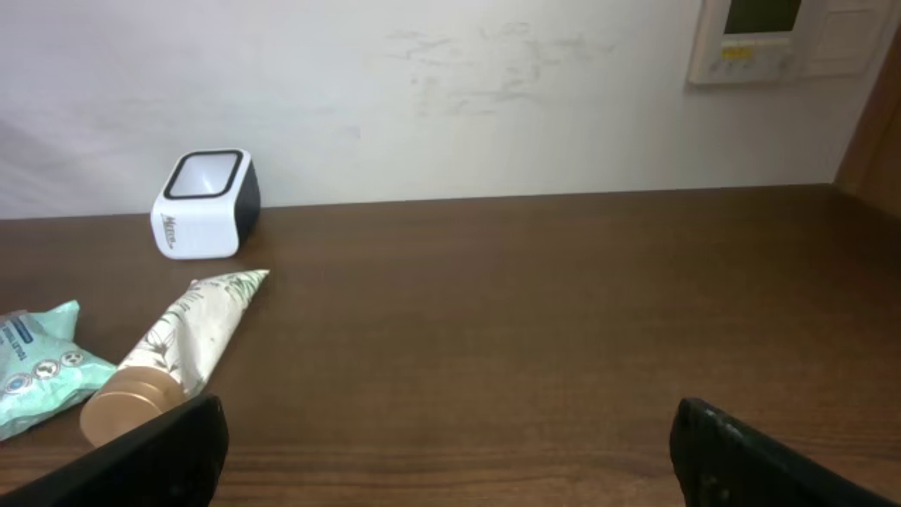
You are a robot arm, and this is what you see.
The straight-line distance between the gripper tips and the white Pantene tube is 0.284 m.
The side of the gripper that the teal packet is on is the left.
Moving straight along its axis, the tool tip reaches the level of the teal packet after 0.166 m.
